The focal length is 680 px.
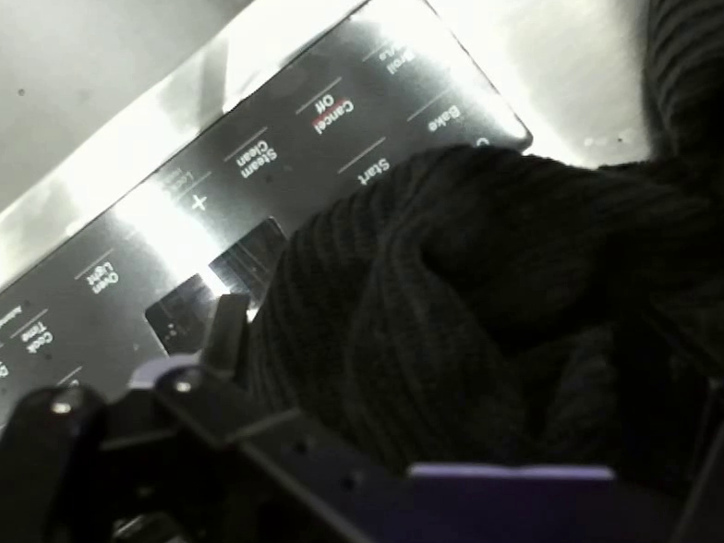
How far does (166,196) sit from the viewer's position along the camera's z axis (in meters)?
0.258

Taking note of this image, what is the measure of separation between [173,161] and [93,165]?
0.035m

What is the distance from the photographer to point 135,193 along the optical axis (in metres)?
0.260

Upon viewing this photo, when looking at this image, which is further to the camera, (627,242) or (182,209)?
(182,209)

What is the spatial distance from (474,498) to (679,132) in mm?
127

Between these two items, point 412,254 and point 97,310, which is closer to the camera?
point 412,254

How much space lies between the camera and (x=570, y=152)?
0.763ft

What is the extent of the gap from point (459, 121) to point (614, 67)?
0.053m

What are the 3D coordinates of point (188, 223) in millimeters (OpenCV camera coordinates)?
(-67, -18, 256)

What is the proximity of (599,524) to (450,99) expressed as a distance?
0.574ft

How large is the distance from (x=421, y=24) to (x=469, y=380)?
143mm

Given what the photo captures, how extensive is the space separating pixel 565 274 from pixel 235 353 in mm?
86

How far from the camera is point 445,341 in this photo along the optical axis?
15.0 cm

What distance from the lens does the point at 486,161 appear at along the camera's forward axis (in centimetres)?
16.7

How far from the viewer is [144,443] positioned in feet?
0.359

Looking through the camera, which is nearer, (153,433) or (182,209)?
(153,433)

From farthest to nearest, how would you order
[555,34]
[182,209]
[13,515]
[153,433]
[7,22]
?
[7,22] > [182,209] > [555,34] > [153,433] > [13,515]

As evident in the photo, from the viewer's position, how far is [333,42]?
9.67 inches

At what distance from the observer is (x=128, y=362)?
26.0 cm

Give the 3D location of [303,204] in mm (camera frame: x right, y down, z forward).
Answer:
(-22, -25, 247)

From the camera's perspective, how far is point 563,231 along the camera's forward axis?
0.558 feet

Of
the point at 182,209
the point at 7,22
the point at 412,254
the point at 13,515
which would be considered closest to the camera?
the point at 13,515

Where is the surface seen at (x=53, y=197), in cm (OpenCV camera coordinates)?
(-12.6, -3.0, 26.7)
